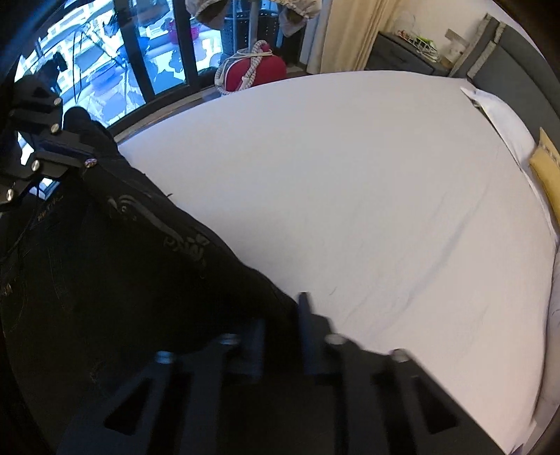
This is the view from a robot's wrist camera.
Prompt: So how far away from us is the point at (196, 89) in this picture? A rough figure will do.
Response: 40 inches

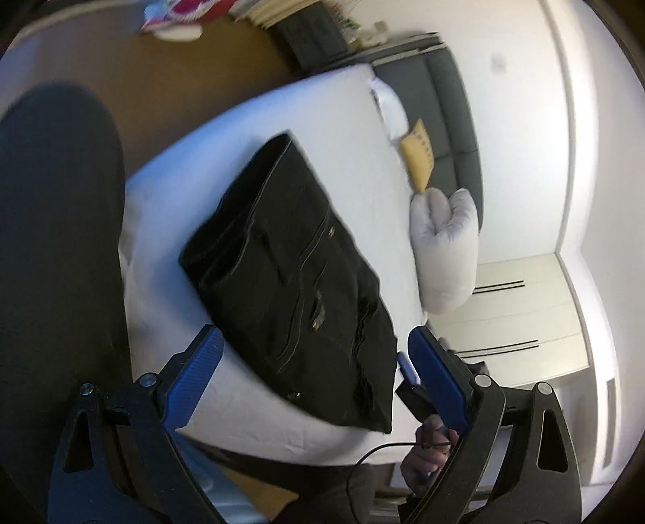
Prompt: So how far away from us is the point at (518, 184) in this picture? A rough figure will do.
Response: 60 inches

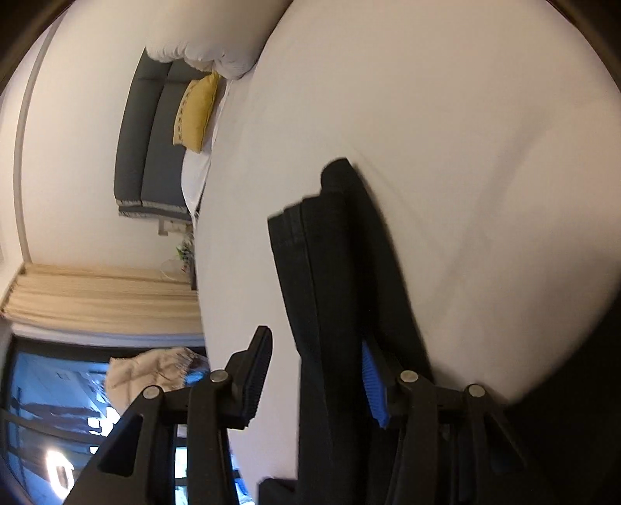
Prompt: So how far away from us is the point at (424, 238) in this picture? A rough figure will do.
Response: 4 inches

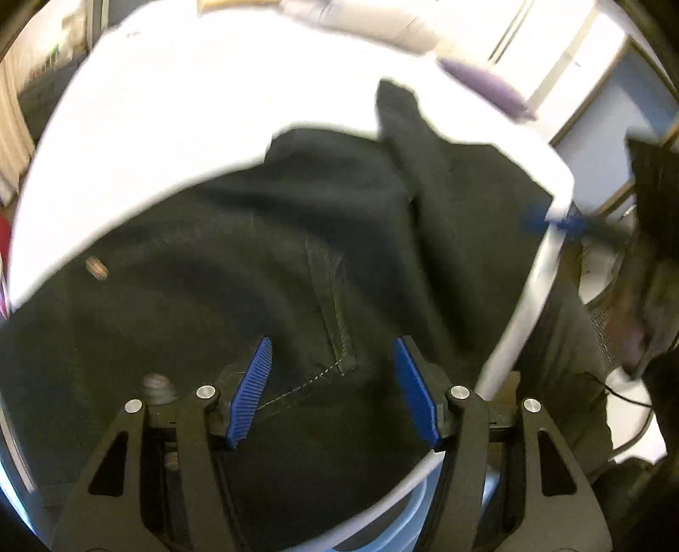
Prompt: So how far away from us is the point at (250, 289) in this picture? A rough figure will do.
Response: 7 inches

